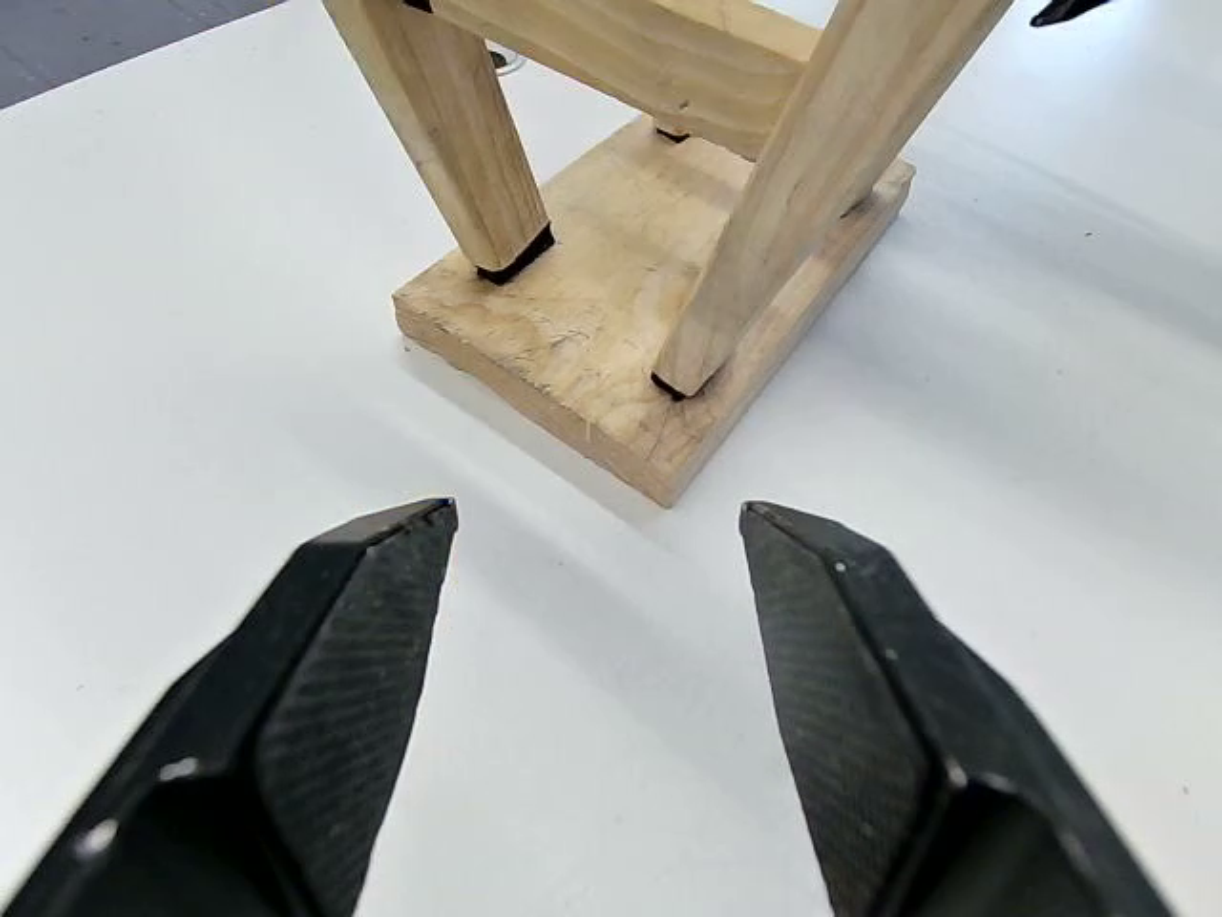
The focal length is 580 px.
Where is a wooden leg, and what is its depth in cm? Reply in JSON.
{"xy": [430, 75], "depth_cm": 17.6}
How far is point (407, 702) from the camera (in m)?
0.08
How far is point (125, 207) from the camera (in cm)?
27.9
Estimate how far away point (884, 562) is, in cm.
7.0
